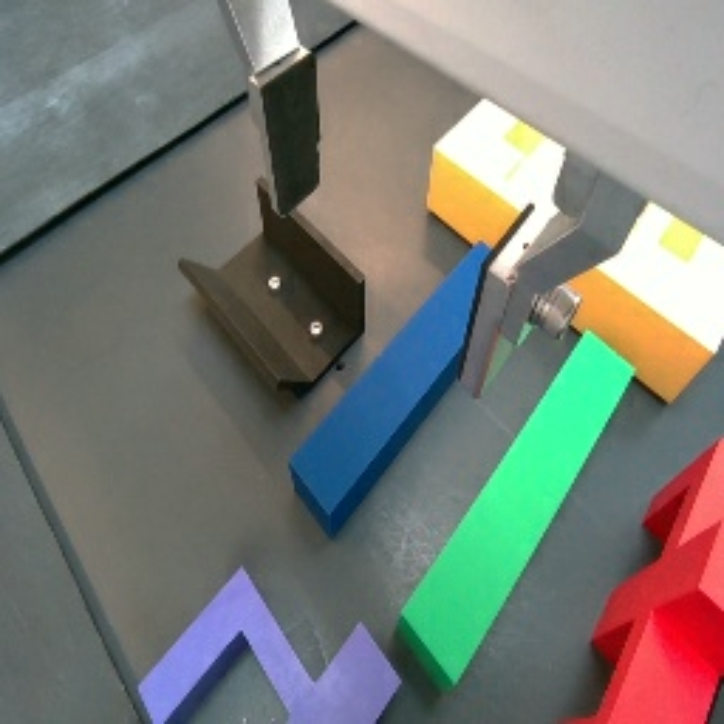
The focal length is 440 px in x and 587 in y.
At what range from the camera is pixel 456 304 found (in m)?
0.317

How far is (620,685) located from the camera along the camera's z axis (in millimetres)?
192

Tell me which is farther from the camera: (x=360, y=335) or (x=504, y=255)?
(x=360, y=335)

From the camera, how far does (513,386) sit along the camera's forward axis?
0.330 metres

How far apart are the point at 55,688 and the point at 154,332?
193 mm

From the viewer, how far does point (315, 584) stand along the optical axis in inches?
10.66

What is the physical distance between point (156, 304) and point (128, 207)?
0.101m

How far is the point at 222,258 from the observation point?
38.6 centimetres

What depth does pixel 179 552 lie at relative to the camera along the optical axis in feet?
0.915

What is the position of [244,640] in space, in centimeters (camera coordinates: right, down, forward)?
(-6.1, 11.7, 24.6)

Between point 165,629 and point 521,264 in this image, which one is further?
point 165,629

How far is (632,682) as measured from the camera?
19.0 centimetres

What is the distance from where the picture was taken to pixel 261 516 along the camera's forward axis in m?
0.289

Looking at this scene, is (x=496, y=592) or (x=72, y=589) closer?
(x=496, y=592)

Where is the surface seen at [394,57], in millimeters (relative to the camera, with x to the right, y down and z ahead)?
(48, -272, 523)

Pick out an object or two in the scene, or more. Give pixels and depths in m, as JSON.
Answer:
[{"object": "blue bar", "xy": [411, 386], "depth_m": 0.288}, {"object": "green bar", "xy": [530, 510], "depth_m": 0.253}]

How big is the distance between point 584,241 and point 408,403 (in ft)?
0.641

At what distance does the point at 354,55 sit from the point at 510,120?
231mm
